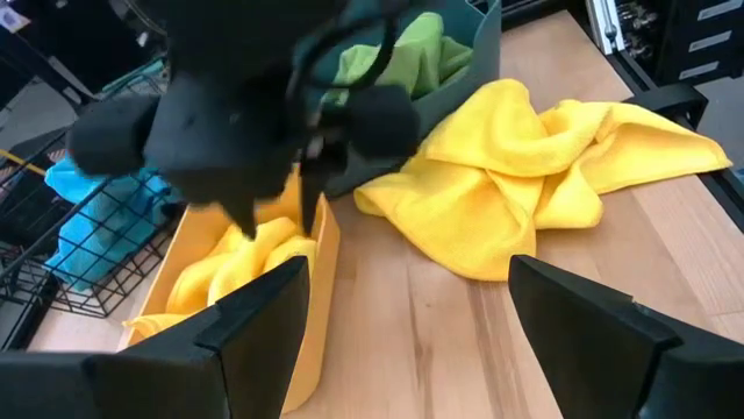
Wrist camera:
Looking down the gripper's axis, the fingertips are behind the blue towel at (112, 226) by 0.28m.
Seen from the gripper's frame, the fingertips reach the teal bin at (430, 105) by moving 0.04m right, 0.03m up and 0.26m forward.
In the tool frame, the green towel at (430, 59) is offset from the fingertips by 0.04m right, 0.07m up and 0.28m forward.
The gripper's remaining advance to be level with the orange bin at (205, 222) is 0.26m.
Relative to my fingers, the orange bin at (205, 222) is on my left.
